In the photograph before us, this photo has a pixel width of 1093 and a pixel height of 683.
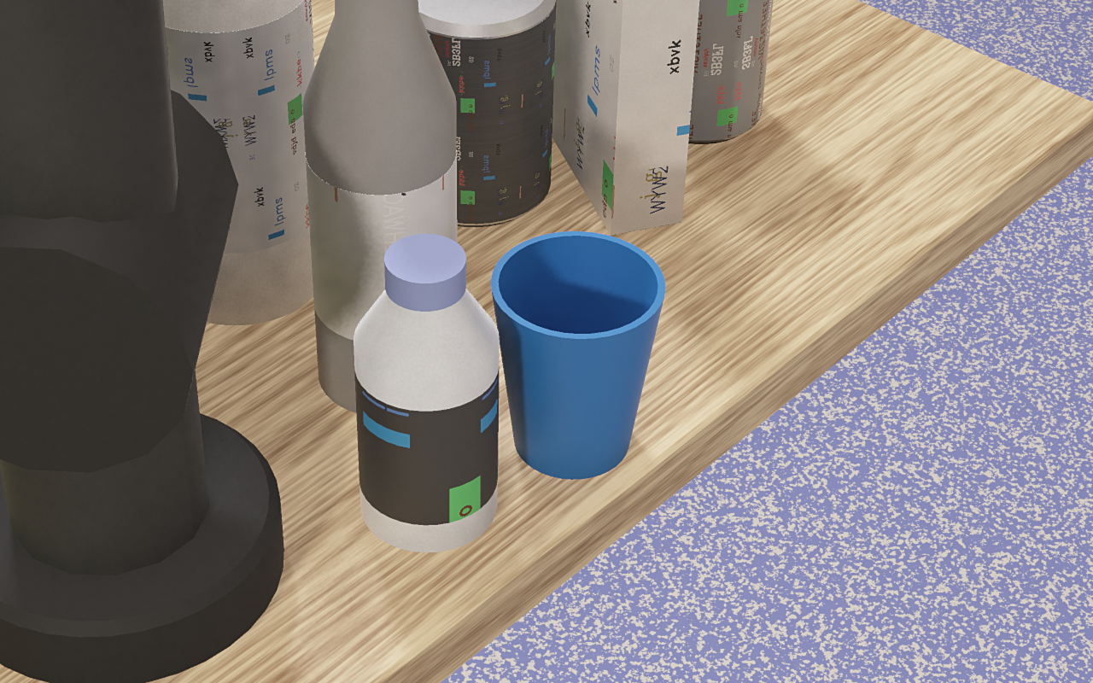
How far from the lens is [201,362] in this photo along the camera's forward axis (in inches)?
36.80

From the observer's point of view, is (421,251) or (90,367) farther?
(421,251)

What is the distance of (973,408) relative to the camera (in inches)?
91.82

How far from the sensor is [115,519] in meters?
0.77

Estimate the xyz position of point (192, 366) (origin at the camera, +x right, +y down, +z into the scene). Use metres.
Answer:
(-0.115, 0.008, 0.702)

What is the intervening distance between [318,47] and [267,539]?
40.0 cm

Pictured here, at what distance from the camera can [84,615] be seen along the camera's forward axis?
771mm

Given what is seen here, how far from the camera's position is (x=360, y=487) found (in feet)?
2.80

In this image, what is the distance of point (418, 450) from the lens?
814mm

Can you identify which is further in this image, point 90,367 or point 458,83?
point 458,83

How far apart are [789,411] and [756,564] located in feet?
0.78

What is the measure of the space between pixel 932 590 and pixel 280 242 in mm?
1316

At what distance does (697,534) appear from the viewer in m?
2.17

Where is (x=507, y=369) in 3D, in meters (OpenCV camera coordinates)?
(-0.015, 0.011, 0.860)

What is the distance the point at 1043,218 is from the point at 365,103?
191.0cm

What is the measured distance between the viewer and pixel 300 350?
0.94 meters

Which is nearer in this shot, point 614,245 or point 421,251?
point 421,251
